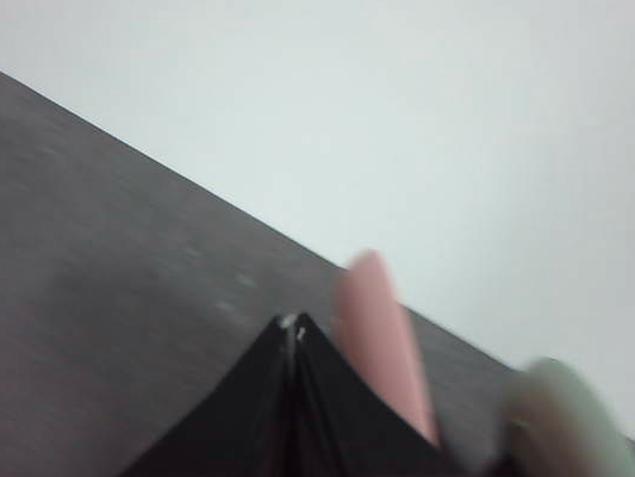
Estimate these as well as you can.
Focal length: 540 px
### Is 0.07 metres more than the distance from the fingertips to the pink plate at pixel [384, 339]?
no

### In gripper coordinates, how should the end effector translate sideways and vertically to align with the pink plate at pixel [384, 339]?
0.042 metres to the right / 0.078 metres down

